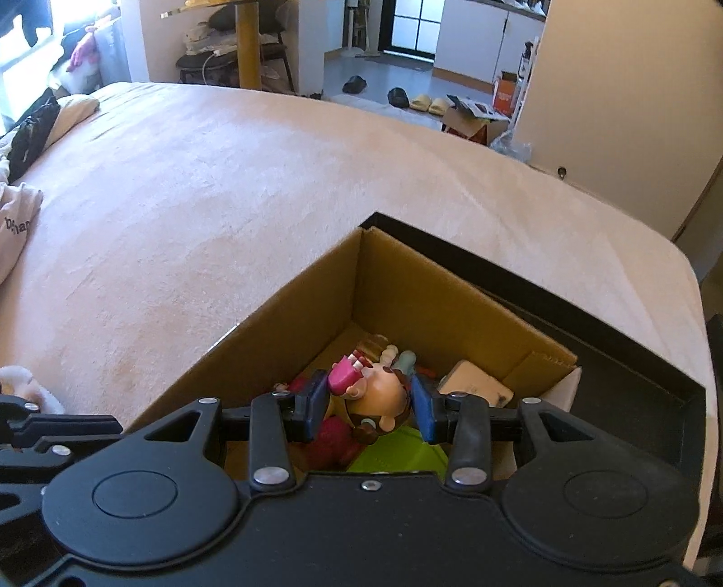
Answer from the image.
point <191, 82> distance from lens: 113 centimetres
farther of point <105, 347> and point <160, 76>: Point <160, 76>
farther of point <224, 128> and point <467, 307>: Point <224, 128>
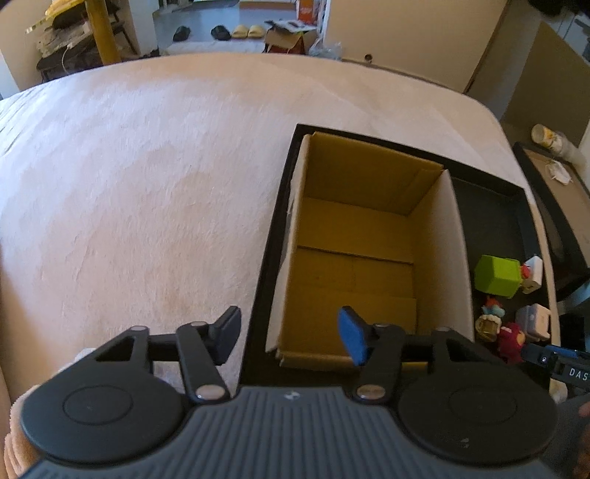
point <229, 407> distance from lens: 5 centimetres
farther of point <173, 33> and point <70, 160>: Point <173, 33>
farther of point <349, 172> and point <483, 207>: Point <483, 207>
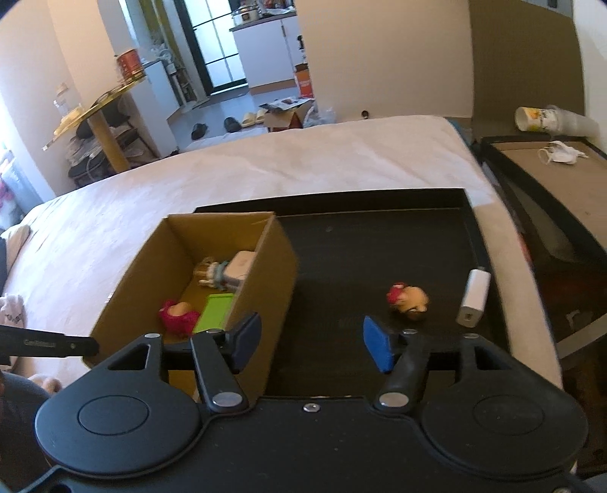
point <419, 184> distance from lens: 39 centimetres
farther of point <304, 207> and point <479, 444>: Point <304, 207>
farther of point <143, 346> and point <269, 338>: Point <269, 338>
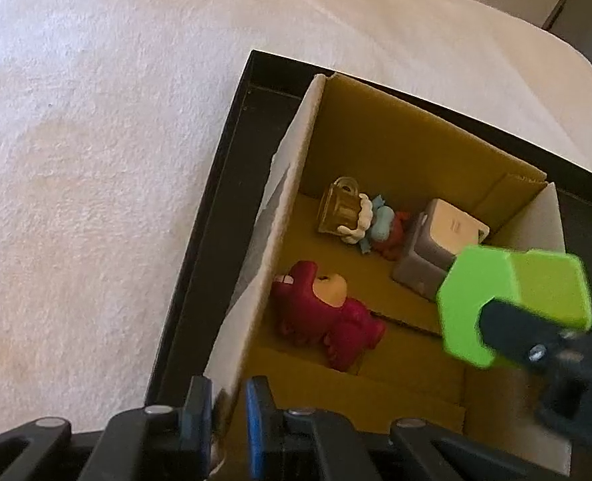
point <401, 272> distance from lens: 29 centimetres
farther of point <449, 229> and point <45, 335>: Point <449, 229>
farther of point <292, 429> and point <229, 39>: Point <229, 39>
